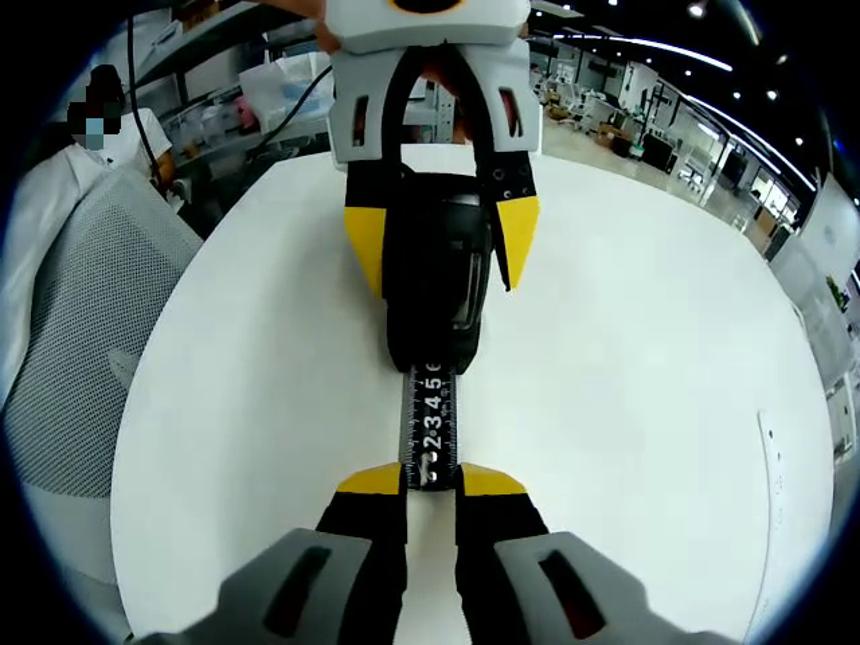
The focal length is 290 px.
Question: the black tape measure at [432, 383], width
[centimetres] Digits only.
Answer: 2.3

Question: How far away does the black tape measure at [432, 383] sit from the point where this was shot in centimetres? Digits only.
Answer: 13.3

